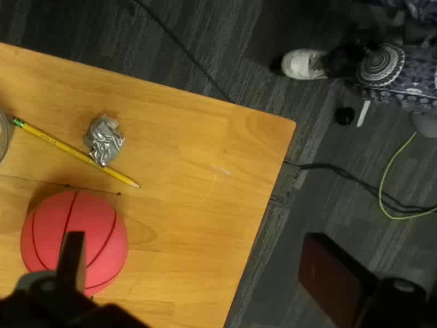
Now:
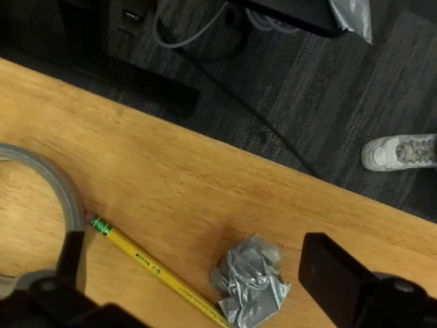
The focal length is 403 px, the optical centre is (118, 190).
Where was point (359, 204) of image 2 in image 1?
[157, 89]
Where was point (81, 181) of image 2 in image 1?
[0, 97]
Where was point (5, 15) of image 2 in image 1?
out of view
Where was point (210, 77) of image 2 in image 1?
out of view
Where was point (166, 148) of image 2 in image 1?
[47, 71]
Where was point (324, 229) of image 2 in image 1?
[140, 105]
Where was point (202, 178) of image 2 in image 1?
[71, 86]
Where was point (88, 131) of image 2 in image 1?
out of view
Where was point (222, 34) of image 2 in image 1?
out of view
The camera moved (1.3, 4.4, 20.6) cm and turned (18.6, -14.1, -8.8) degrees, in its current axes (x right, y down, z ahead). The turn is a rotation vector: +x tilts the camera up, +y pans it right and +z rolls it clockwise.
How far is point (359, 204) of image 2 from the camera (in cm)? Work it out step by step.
Match in image 1: (157, 89)
Lens distortion: small
Without the rotation = (157, 89) rotated by (-18.6, 14.1, 8.8) degrees = (265, 235)
Shift in x = 265 - 359 = -94 px
Pixels from centre = 265 - 118 = 147 px
Depth = (focal length * move right - pixels from centre * move ahead) / shift = (403 * 1.3 - 147 * 20.6) / (-94) = (523.9 - 3028.2) / (-94) = -2504.3 / (-94) = 26.6 cm
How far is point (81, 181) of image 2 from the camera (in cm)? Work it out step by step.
Match in image 1: (0, 97)
Lens distortion: small
Without the rotation = (0, 97) rotated by (-18.6, 14.1, 8.8) degrees = (109, 222)
Shift in y = 222 - 181 = 41 px
Pixels from centre = 222 - 190 = 32 px
Depth = (focal length * move down - pixels from centre * move ahead) / shift = (403 * 4.4 - 32 * 20.6) / 41 = (1773.2 - 659.2) / 41 = 1114 / 41 = 27.2 cm
